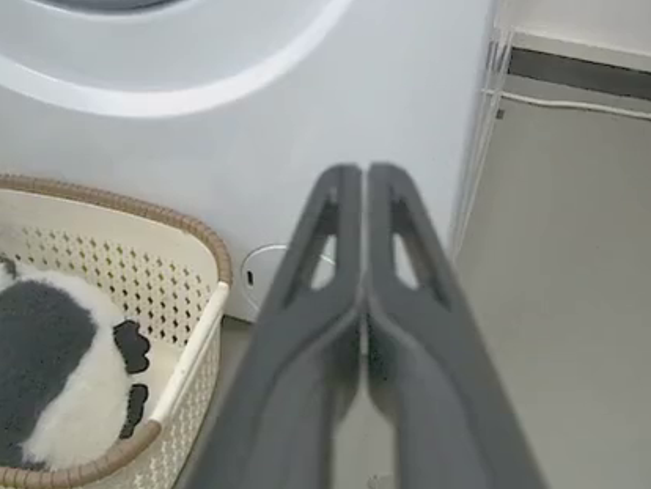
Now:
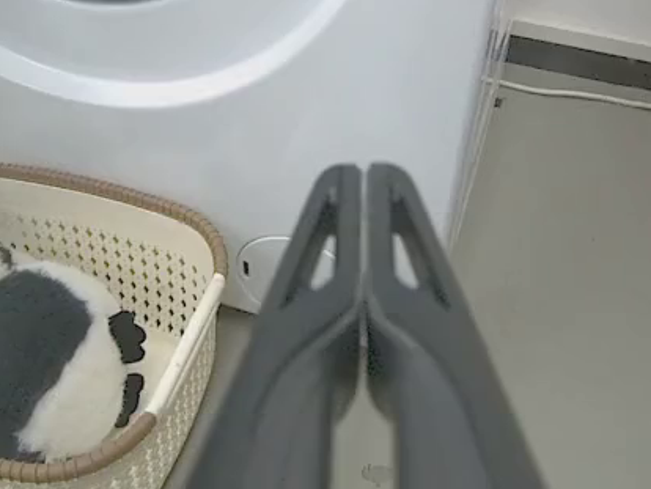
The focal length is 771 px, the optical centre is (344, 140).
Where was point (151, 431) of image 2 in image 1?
[156, 440]
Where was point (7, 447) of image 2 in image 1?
[11, 457]
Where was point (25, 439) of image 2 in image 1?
[30, 449]
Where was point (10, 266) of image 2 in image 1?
[14, 276]
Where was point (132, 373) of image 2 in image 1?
[137, 383]
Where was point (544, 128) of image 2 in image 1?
[547, 138]
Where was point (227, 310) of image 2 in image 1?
[230, 320]
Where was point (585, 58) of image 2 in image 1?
[587, 70]
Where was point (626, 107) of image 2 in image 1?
[628, 118]
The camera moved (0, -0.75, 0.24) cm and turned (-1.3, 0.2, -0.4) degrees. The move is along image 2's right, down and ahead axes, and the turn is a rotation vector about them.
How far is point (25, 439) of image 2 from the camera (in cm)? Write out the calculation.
Match in image 1: (30, 449)
Lens distortion: small
With the camera's turn undone = (30, 449) rotated by (1.3, -0.2, 0.4) degrees = (28, 427)
Shift in y = 427 − 439 = -12 px
Pixels from centre = 427 − 140 = 287 px
Depth = (focal length × move down − pixels from centre × move ahead) / shift = (771 × (-0.75) − 287 × 0.24) / (-12) = (-578.25 − 68.88) / (-12) = -647.13 / (-12) = 53.9 cm
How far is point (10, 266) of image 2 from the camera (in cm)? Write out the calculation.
Match in image 1: (14, 276)
Lens distortion: small
With the camera's turn undone = (14, 276) rotated by (1.3, -0.2, 0.4) degrees = (11, 256)
Shift in y = 256 − 266 = -10 px
Pixels from centre = 256 − 140 = 116 px
Depth = (focal length × move down − pixels from centre × move ahead) / shift = (771 × (-0.75) − 116 × 0.24) / (-10) = (-578.25 − 27.84) / (-10) = -606.09 / (-10) = 60.6 cm
